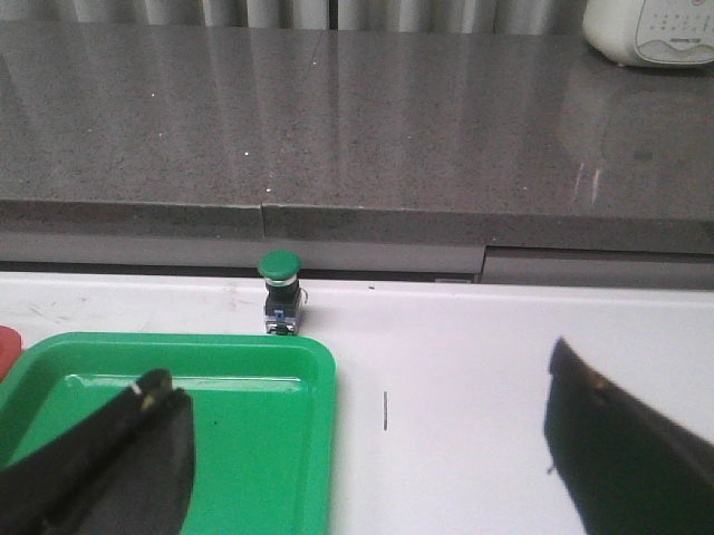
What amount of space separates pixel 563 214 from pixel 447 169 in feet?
0.429

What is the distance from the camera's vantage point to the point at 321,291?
57.4 cm

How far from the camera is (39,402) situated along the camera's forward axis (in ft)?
1.470

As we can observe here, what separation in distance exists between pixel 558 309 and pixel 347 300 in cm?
21.2

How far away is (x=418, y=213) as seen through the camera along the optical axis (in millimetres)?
529

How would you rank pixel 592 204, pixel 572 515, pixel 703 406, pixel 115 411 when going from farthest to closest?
pixel 592 204
pixel 703 406
pixel 572 515
pixel 115 411

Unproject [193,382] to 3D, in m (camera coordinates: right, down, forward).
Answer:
(-0.137, 0.110, 0.472)

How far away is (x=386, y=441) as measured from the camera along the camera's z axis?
430 mm

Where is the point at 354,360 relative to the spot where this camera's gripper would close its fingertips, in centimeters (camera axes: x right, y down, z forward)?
(-0.2, 6.4, 38.0)

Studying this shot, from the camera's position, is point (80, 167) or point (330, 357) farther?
point (80, 167)

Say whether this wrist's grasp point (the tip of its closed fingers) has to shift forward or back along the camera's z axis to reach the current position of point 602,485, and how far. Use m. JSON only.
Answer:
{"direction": "back", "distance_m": 0.023}

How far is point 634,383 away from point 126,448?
0.484 meters

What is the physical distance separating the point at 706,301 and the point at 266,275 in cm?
44.5

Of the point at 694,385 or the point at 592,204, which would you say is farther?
the point at 592,204

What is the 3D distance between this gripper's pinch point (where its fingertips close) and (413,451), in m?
0.332

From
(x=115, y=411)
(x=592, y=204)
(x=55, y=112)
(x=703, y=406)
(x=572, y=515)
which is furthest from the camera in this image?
(x=55, y=112)

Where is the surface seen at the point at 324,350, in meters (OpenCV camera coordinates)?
(-0.025, 0.081, 0.464)

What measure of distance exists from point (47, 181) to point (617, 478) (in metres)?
0.601

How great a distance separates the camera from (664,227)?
1.726 ft

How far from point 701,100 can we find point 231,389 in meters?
0.724

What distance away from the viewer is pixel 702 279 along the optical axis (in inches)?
22.65

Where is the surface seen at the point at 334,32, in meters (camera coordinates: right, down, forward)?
(-0.035, -0.404, 1.006)

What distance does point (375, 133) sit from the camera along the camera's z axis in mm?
667

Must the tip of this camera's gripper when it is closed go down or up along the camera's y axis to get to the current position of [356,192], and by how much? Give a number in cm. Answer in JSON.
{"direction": "up", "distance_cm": 9.5}

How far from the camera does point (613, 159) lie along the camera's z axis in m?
0.614

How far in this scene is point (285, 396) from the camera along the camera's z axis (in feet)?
1.520

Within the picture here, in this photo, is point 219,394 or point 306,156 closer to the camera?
point 219,394
